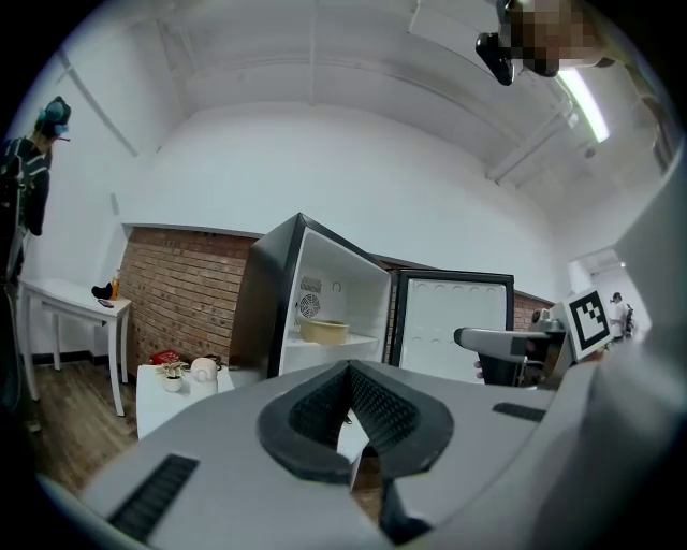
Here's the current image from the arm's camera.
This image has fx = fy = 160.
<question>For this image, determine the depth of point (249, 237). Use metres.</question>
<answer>1.004 metres</answer>
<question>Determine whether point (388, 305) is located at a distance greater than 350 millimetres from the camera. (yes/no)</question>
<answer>yes</answer>
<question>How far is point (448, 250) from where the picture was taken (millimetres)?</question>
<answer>1093 millimetres</answer>
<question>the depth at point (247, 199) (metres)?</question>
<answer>0.948 metres</answer>
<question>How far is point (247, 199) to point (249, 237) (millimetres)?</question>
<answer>269 millimetres</answer>
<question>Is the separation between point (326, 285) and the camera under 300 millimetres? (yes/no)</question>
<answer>no</answer>
